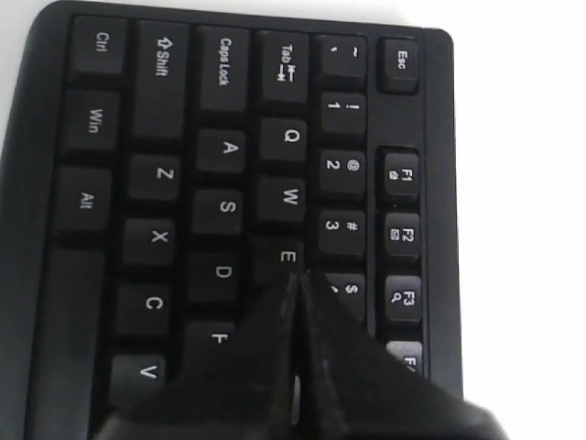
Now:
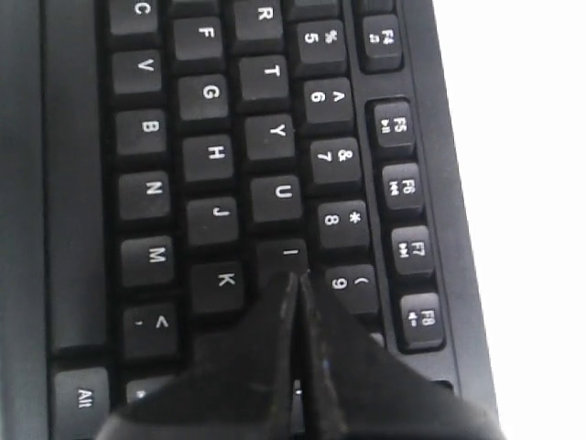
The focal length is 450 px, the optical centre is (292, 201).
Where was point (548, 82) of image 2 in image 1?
[563, 380]
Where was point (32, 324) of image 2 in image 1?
out of view
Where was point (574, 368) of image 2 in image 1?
out of view
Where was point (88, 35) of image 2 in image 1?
[89, 328]
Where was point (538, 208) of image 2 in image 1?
out of view
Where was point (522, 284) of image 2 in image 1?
out of view
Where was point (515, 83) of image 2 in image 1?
[531, 381]
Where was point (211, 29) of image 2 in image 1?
[225, 335]
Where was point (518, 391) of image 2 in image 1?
out of view
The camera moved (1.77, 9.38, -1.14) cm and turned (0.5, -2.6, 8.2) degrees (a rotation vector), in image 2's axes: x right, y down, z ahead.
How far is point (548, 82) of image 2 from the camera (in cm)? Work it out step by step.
Match in image 1: (563, 380)
Lens distortion: small
Without the rotation = (563, 380) rotated by (-0.5, 2.6, -8.2) degrees = (617, 347)
Parallax in y = 347 − 82 = 265 px
Pixels from centre = 347 − 201 = 146 px
Depth = (focal length × move down − pixels from centre × move ahead) ÷ parallax = (450 × 9.38 − 146 × (-1.14)) ÷ 265 = (4221 − (-166.44)) ÷ 265 = 4387.44 ÷ 265 = 16.6 cm
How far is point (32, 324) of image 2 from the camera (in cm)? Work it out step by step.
Match in image 1: out of view, so can't triangulate
Depth ≈ 12.8 cm
